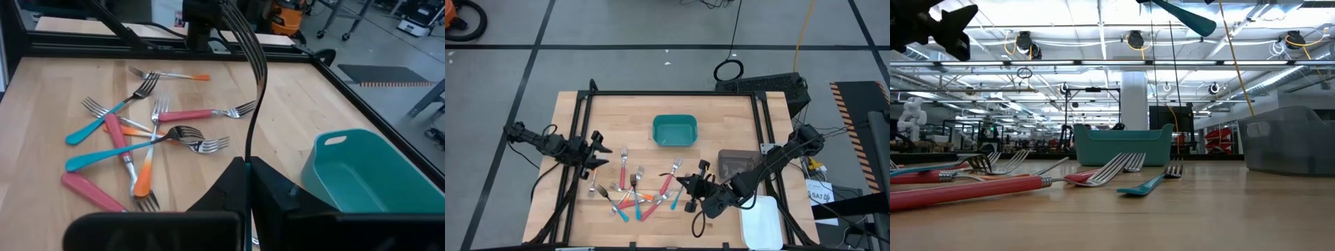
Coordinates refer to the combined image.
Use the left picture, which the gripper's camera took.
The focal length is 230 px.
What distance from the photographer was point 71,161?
0.933 feet

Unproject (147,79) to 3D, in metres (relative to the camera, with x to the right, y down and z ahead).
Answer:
(-0.152, -0.090, 0.445)

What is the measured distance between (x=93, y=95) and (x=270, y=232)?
1.355ft

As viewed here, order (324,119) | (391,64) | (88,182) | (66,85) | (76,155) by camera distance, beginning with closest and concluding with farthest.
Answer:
(88,182)
(76,155)
(66,85)
(324,119)
(391,64)

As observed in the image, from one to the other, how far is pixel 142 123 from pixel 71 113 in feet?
0.360

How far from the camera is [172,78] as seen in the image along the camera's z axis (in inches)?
18.73

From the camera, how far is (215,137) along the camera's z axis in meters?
0.387

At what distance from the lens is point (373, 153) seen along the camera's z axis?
1.194 feet

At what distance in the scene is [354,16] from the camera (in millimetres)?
3319

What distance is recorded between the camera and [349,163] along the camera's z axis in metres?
0.393

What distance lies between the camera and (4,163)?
0.279 meters

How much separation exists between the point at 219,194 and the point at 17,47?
530 mm

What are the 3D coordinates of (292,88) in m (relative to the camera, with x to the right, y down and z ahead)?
(0.170, -0.092, 0.555)

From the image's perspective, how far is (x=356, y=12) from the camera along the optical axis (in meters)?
3.540

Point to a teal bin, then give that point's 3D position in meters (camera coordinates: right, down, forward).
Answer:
[368, 173], at (0.241, 0.081, 0.375)

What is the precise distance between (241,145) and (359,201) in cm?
20.6

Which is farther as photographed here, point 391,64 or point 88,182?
point 391,64

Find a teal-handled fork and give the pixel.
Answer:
[260, 72]

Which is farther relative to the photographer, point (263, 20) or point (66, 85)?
point (263, 20)
